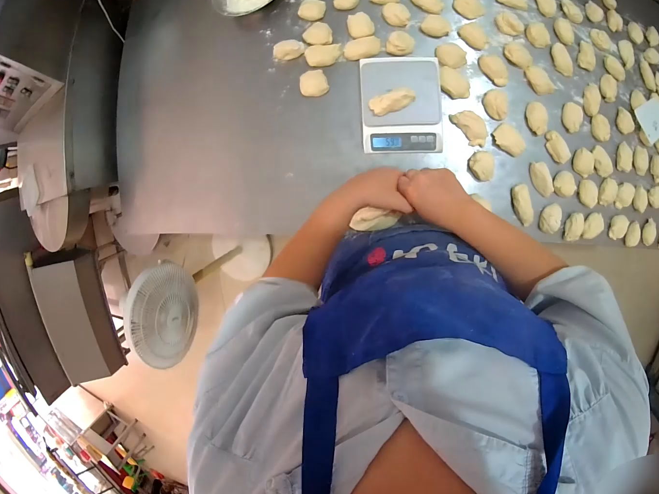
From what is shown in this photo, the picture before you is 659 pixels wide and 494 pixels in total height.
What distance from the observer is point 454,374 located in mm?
187

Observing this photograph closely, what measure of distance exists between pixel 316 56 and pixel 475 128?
334 millimetres

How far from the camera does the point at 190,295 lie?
92.5 cm

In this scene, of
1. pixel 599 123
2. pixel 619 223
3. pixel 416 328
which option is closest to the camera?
pixel 416 328

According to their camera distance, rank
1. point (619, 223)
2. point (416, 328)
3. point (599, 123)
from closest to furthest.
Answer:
point (416, 328) < point (599, 123) < point (619, 223)

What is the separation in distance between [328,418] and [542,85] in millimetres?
644

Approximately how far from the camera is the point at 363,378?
20.4 centimetres

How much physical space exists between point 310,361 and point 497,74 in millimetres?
574

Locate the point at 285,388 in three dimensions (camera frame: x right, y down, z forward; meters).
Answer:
(-0.037, 0.113, 0.221)

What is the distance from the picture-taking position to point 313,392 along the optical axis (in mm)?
192

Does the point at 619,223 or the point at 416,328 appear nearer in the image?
the point at 416,328

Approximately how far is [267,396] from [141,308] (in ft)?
2.31

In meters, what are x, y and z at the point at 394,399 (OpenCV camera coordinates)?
(0.041, 0.101, 0.177)

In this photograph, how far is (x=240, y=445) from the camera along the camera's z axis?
0.615 ft

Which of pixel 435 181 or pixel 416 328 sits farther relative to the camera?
pixel 435 181

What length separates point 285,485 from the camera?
15.5cm

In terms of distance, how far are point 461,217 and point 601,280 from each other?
0.720 ft

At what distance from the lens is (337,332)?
0.781 ft

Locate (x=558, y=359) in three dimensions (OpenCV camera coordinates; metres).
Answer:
(0.171, 0.085, 0.165)

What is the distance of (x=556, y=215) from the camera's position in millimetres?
477

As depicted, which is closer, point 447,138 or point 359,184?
point 359,184

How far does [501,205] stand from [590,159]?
0.24m

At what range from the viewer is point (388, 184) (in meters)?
0.46
